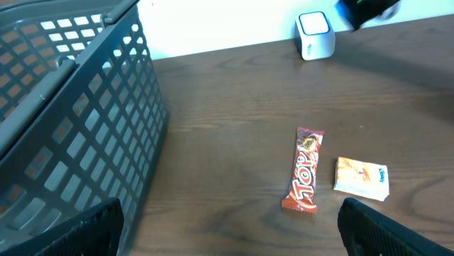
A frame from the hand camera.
Does the end effector need a leftward or rightward shift to align with the small packet @ (299, 201)?
a) left
b) right
b

Teleop check — nudging the hand 90 millimeters forward, would it still be short of the small packet @ (299, 201)?
a) Yes
b) No
a

